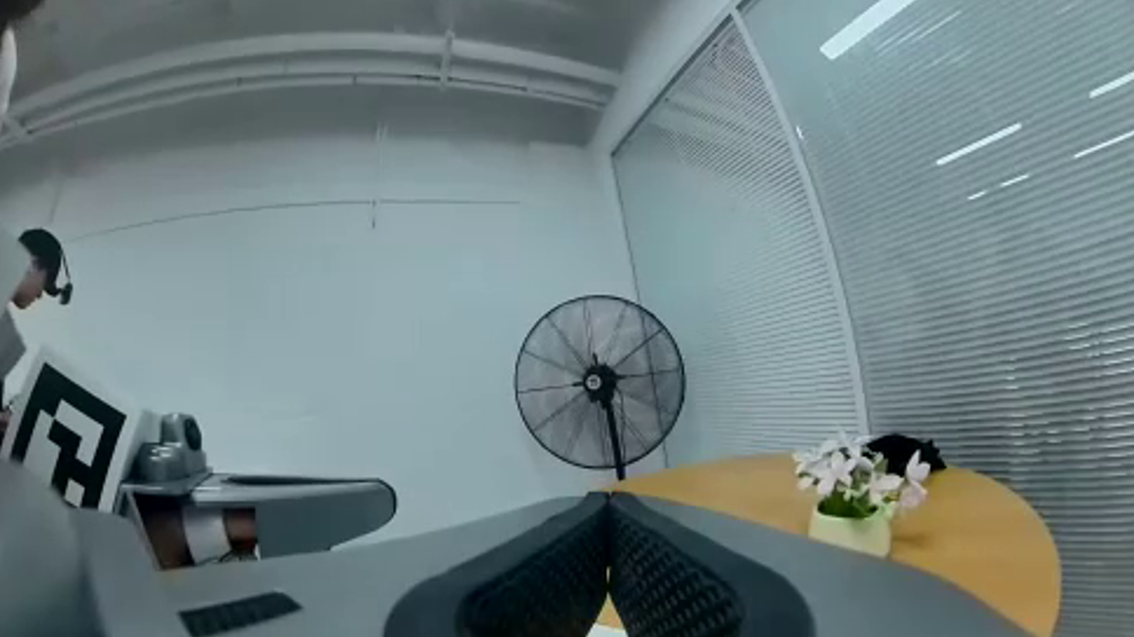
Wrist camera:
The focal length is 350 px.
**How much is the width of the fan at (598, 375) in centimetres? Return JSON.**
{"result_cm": 78.9}

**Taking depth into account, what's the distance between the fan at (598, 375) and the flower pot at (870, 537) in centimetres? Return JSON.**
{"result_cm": 128.2}

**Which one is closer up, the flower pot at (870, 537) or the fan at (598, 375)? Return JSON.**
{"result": "flower pot"}

